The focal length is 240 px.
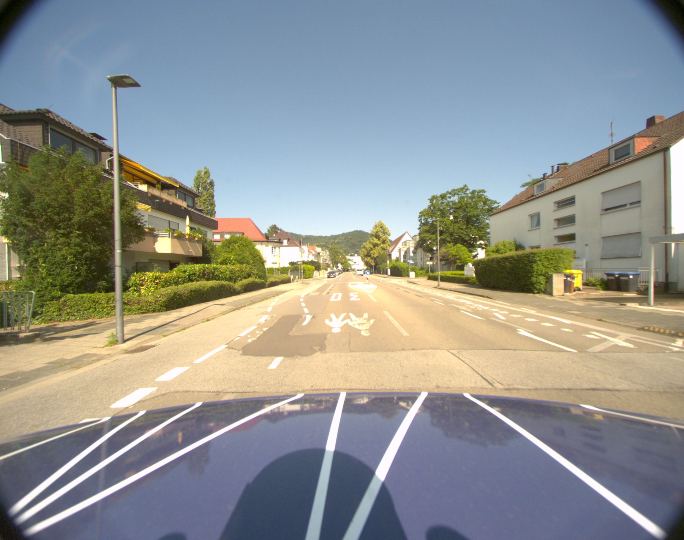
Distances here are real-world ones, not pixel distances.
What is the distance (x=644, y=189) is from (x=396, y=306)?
1652 cm

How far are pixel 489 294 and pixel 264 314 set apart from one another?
11.3m

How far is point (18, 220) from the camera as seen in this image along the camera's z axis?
8180 millimetres

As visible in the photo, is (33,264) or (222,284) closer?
(33,264)

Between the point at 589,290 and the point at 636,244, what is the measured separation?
5528 millimetres

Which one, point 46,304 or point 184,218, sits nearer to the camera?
point 46,304

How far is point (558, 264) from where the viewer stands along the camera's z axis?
42.6ft

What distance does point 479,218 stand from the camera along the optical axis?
134ft

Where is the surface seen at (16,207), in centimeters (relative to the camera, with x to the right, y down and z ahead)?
(-1058, -212, 778)

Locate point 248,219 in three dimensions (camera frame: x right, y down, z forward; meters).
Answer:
(-19.38, -10.87, 48.92)

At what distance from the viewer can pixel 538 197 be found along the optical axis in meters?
20.8

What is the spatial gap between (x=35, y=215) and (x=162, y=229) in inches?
348

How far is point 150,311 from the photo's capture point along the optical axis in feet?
29.1

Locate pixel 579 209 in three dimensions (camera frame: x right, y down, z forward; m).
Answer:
(16.87, -4.49, 17.18)

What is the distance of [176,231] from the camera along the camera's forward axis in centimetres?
1769

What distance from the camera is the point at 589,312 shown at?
771 centimetres

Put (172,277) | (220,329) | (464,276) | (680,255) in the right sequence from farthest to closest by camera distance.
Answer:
(464,276)
(680,255)
(172,277)
(220,329)

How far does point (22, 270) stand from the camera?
27.7 ft

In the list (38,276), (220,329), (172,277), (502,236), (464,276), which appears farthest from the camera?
(502,236)

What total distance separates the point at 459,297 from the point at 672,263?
1174cm

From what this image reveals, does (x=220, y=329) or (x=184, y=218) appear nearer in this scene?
(x=220, y=329)

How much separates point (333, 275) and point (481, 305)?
138 ft

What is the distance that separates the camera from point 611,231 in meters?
15.2
